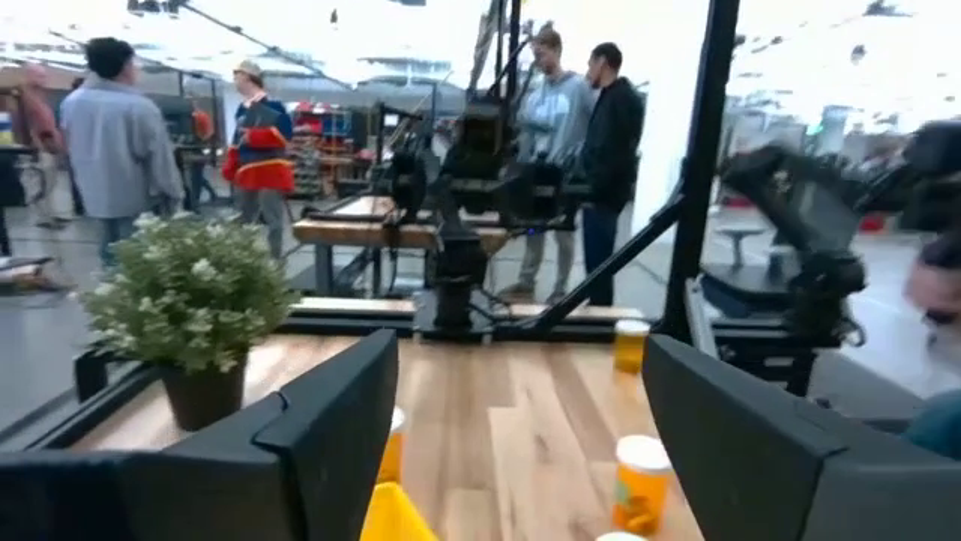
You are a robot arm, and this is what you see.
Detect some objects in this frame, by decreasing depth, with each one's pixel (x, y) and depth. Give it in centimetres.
- wooden workbench: [313, 232], 170.2 cm
- orange pill bottle: [629, 338], 67.0 cm
- wooden workbench: [503, 441], 50.0 cm
- potted plant: [186, 296], 42.4 cm
- orange pill bottle: [644, 469], 37.0 cm

